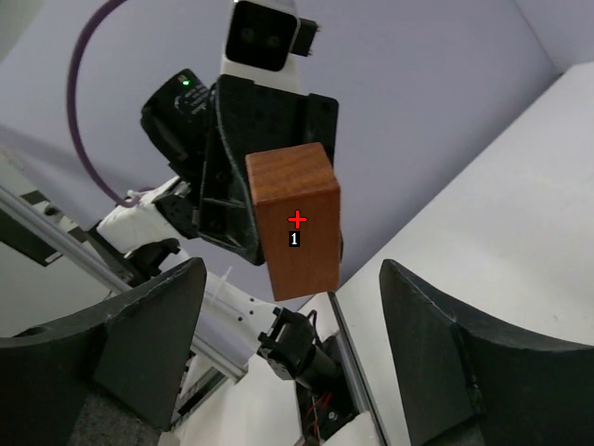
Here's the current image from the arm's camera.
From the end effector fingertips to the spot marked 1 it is 25 mm.
